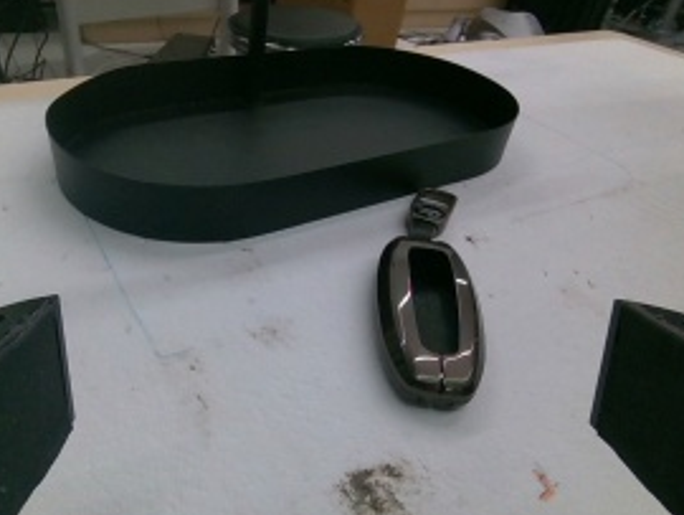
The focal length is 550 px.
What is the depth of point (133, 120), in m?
0.35
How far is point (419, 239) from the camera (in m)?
0.25
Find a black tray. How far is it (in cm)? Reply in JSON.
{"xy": [226, 148], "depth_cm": 33.6}
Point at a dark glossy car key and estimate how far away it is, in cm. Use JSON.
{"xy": [426, 300], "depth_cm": 22.2}
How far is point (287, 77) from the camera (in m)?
0.40
